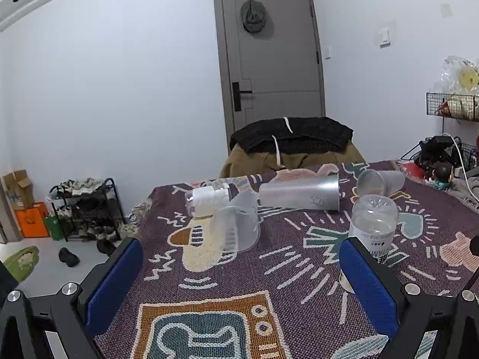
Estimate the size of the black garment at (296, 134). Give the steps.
Physical size ≈ 48.0 cm
Endpoints: (230, 136), (352, 134)
Apparent size = √((352 - 230)² + (136 - 134)²) = 122 px
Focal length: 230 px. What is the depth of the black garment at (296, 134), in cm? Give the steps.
Depth = focal length · physical size / apparent size = 230 · 48.0 / 122 = 90.5 cm
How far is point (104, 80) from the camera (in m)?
1.594
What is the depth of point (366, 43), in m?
1.181
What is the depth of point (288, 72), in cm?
181.9
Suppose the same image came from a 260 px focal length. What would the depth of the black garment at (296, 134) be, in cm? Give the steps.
Depth = focal length · physical size / apparent size = 260 · 48.0 / 122 = 102.3 cm
